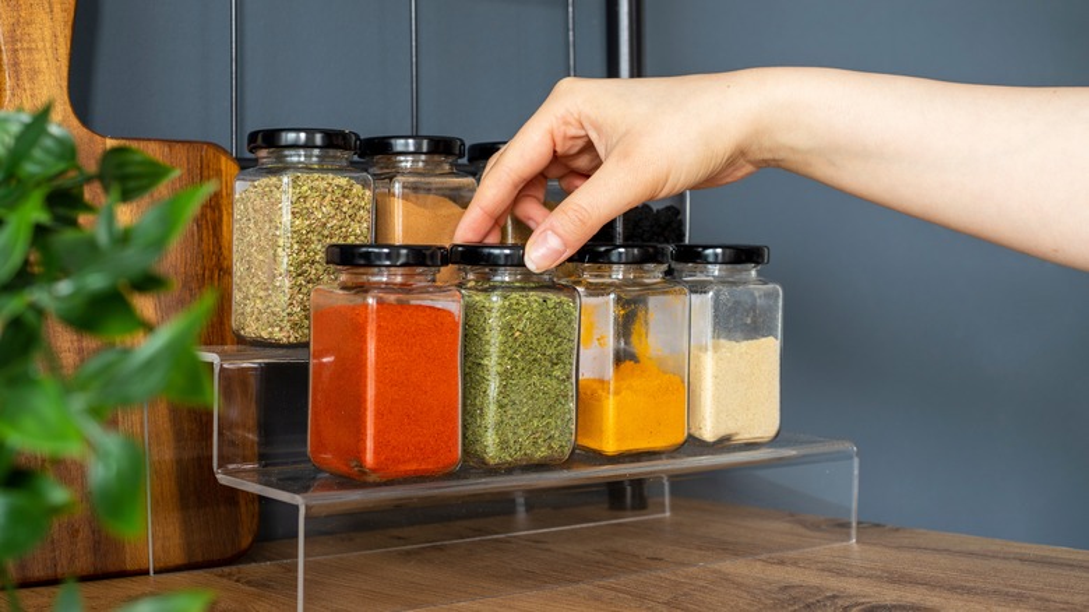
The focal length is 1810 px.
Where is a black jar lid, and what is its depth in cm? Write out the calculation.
Pixel: (387, 255)
Edges: (326, 255), (448, 256)
Apparent size = √((448 − 326)² + (256 − 255)²) = 122 px
Real size ≈ 4.8 cm
Distance = focal length × real size / apparent size = 1810 × 4.8 / 122 = 71.2 cm
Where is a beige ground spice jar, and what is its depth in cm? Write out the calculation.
Pixel: (732, 343)
Edges: (723, 245), (739, 442)
Apparent size = √((739 − 723)² + (442 − 245)²) = 198 px
Real size ≈ 9.2 cm
Distance = focal length × real size / apparent size = 1810 × 9.2 / 198 = 84.1 cm
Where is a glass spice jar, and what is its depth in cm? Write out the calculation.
Pixel: (384, 365)
Edges: (384, 479), (387, 245)
Apparent size = √((387 − 384)² + (479 − 245)²) = 234 px
Real size ≈ 9.2 cm
Distance = focal length × real size / apparent size = 1810 × 9.2 / 234 = 71.2 cm
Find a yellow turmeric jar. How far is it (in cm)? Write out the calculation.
Pixel: (630, 351)
Edges: (624, 245), (635, 452)
Apparent size = √((635 − 624)² + (452 − 245)²) = 207 px
Real size ≈ 9.1 cm
Distance = focal length × real size / apparent size = 1810 × 9.1 / 207 = 79.6 cm
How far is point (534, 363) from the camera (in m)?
0.752
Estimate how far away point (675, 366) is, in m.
0.815
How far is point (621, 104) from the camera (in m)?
0.753
